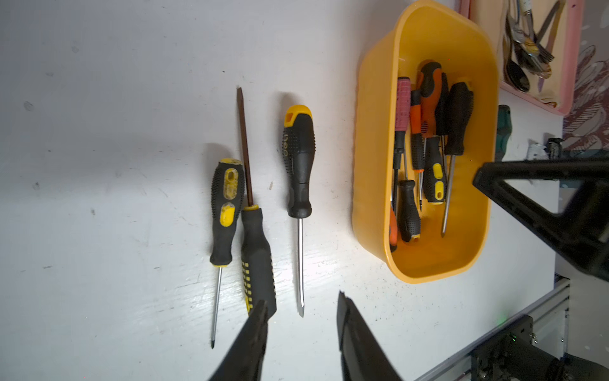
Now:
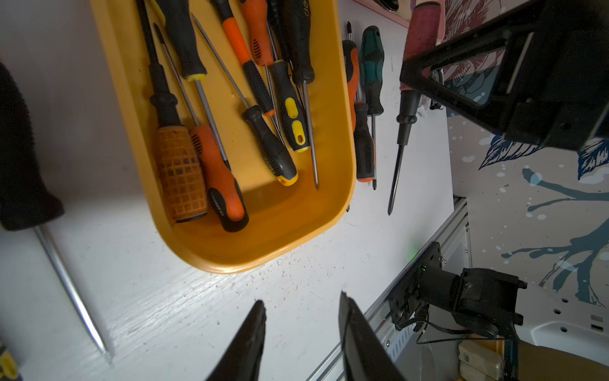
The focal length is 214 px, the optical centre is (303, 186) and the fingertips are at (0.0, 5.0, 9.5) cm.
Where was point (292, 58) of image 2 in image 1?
[448, 134]
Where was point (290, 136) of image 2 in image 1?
[431, 191]
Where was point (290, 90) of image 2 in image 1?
[439, 158]
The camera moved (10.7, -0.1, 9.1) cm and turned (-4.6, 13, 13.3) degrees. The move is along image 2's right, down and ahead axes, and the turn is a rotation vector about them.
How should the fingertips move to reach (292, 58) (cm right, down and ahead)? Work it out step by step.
Match in image 1: (448, 134)
Lens distortion: small
With the camera's turn undone = (448, 134) rotated by (4.6, -13, -13.3) degrees = (373, 98)
Disparity in x = 373 - 292 = 81 px
Pixels from centre = 373 - 303 = 70 px
Depth = (focal length * move right - pixels from centre * move ahead) / disparity = (214 * 10.7 - 70 * 9.1) / 81 = (2289.8 - 637) / 81 = 1652.8 / 81 = 20.4 cm
Right of the camera ≈ -1.0 cm
Down from the camera ≈ -11.5 cm
Offset = (right, down, depth) - fingertips = (-1.0, -11.5, 20.4) - (0.0, 5.0, 9.5) = (-1.0, -16.5, 10.9) cm
Between the fingers? no
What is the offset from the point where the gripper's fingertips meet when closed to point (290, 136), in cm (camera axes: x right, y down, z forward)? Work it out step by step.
Match in image 1: (431, 191)
Lens distortion: small
With the camera's turn undone = (431, 191) rotated by (4.6, -13, -13.3) degrees = (369, 153)
Disparity in x = 369 - 290 = 79 px
Pixels from centre = 369 - 303 = 66 px
Depth = (focal length * move right - pixels from centre * move ahead) / disparity = (214 * 10.7 - 66 * 9.1) / 79 = (2289.8 - 600.6) / 79 = 1689.2 / 79 = 21.4 cm
Right of the camera ≈ -1.3 cm
Down from the camera ≈ -4.8 cm
Offset = (right, down, depth) - fingertips = (-1.3, -4.8, 21.4) - (0.0, 5.0, 9.5) = (-1.3, -9.8, 11.9) cm
Between the fingers? no
